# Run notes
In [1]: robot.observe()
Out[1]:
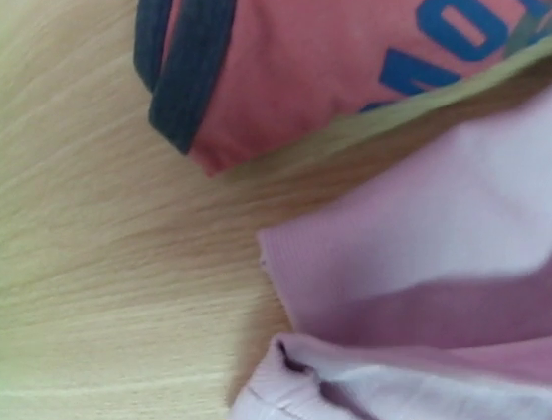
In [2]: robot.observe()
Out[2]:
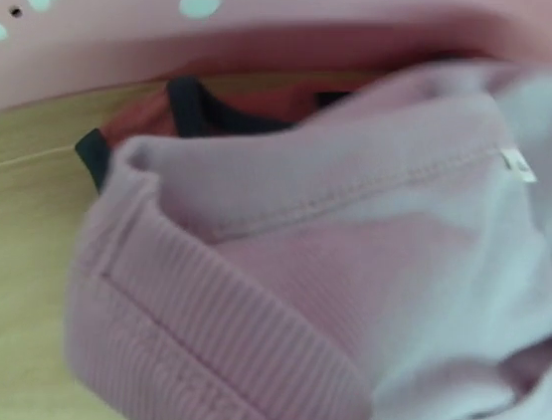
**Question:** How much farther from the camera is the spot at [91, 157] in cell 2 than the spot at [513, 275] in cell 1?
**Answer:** 89 mm.

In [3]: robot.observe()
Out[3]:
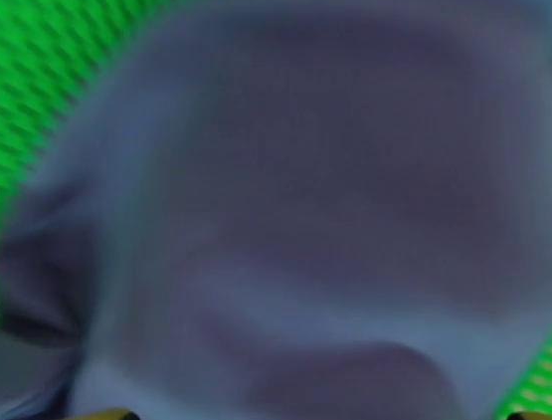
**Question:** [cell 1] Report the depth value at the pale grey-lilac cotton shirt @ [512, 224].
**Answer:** 111 mm.

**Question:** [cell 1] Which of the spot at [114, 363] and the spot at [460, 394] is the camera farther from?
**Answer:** The spot at [114, 363].

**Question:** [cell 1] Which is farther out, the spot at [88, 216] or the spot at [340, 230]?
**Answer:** The spot at [88, 216].

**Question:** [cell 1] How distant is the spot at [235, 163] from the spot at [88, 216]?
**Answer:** 73 mm.

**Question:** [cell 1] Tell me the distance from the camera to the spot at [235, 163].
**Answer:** 132 mm.

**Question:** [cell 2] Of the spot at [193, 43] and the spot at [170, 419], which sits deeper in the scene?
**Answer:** The spot at [193, 43].

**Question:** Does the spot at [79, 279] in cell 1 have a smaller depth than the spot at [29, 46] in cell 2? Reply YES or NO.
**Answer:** YES.

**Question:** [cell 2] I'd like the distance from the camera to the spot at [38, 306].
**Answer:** 211 mm.

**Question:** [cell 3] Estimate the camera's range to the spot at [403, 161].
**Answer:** 133 mm.

